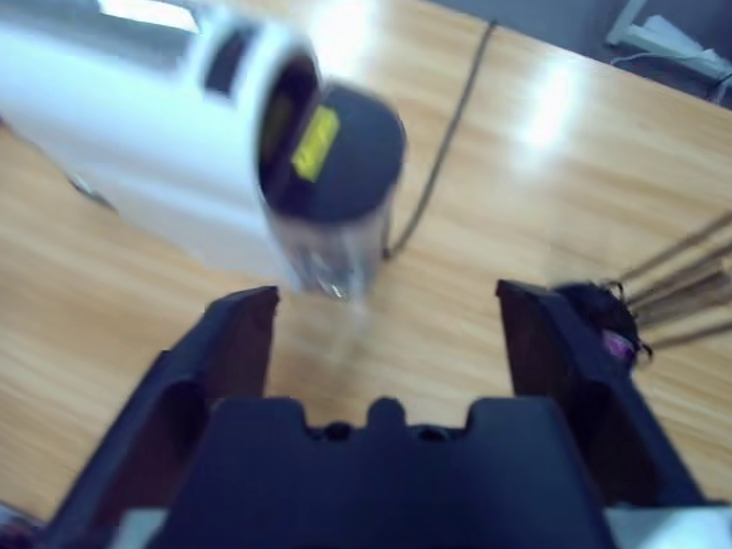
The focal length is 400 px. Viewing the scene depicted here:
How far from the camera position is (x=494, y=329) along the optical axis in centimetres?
39.4

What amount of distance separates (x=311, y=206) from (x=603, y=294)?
32.0 cm

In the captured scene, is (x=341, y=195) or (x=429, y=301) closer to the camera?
(x=341, y=195)

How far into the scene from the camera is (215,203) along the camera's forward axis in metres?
0.27

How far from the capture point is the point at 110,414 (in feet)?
1.20

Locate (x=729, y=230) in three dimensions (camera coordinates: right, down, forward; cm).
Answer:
(41.5, -5.1, 43.2)

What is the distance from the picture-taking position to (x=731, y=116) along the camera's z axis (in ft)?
1.59

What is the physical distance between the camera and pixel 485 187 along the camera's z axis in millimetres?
448

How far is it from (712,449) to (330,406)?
37.5 cm

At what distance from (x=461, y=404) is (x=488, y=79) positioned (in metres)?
0.39

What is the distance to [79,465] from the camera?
35.2 centimetres

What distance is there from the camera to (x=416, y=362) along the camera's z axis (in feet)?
1.26

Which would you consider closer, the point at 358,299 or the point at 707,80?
the point at 358,299

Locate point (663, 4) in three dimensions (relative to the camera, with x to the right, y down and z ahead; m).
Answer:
(1.222, -1.113, 1.628)

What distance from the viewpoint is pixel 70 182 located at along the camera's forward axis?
1.462 ft

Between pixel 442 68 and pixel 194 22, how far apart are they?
0.35 m

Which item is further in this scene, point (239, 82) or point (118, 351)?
point (118, 351)
